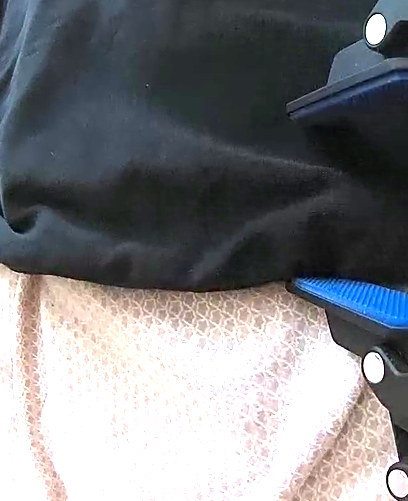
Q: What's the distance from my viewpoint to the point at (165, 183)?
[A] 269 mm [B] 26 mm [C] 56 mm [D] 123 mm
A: [D] 123 mm
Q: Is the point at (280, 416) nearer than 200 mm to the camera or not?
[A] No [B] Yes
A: [B] Yes
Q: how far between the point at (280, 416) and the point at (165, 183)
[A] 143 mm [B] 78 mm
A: [B] 78 mm
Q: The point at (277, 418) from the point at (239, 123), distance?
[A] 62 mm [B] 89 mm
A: [B] 89 mm
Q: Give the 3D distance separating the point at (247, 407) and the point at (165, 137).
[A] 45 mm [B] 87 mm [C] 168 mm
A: [B] 87 mm
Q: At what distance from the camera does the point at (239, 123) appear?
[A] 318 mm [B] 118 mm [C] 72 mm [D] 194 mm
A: [B] 118 mm
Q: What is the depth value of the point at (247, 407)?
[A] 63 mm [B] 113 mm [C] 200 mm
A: [B] 113 mm
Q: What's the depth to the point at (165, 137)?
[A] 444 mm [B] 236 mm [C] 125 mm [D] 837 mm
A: [C] 125 mm
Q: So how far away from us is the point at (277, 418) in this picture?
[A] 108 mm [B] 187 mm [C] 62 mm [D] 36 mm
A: [A] 108 mm
